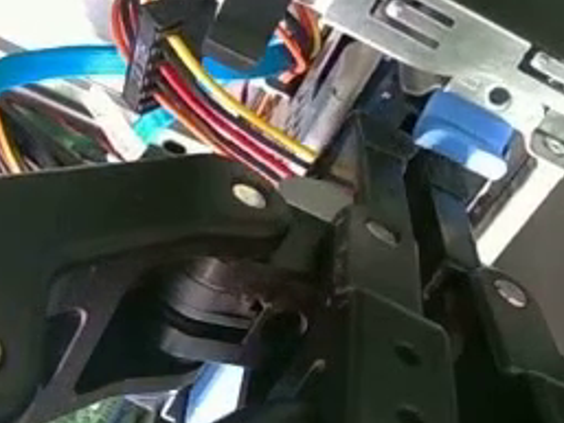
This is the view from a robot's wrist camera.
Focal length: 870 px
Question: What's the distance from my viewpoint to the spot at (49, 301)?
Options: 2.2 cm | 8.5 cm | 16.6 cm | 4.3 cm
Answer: 8.5 cm

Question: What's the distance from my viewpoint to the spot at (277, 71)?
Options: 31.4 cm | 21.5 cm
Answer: 21.5 cm

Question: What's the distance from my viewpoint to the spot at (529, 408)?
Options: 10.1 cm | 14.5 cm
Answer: 10.1 cm

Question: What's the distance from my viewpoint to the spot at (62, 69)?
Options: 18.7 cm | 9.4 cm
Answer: 18.7 cm

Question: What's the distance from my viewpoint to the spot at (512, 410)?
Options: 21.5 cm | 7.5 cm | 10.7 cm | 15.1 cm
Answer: 10.7 cm

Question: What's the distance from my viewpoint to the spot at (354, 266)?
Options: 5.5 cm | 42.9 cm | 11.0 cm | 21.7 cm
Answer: 11.0 cm

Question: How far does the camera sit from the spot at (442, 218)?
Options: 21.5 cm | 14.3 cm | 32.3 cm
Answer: 14.3 cm

